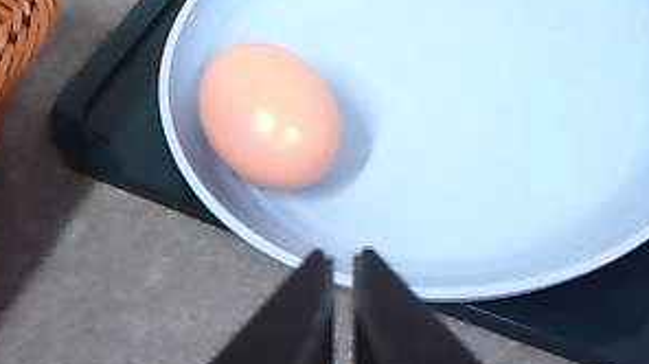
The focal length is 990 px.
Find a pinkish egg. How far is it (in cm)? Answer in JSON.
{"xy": [268, 110], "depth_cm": 32.1}
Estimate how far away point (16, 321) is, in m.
0.323
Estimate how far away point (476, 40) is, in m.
0.381
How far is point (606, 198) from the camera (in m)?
0.325
